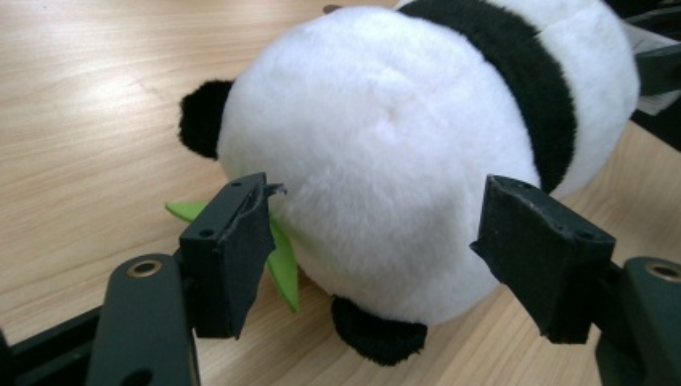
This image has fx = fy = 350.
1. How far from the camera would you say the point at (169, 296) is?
approximately 61 mm
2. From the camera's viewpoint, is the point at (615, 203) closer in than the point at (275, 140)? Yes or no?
no
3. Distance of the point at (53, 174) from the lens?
approximately 173 mm
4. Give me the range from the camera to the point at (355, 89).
approximately 123 mm
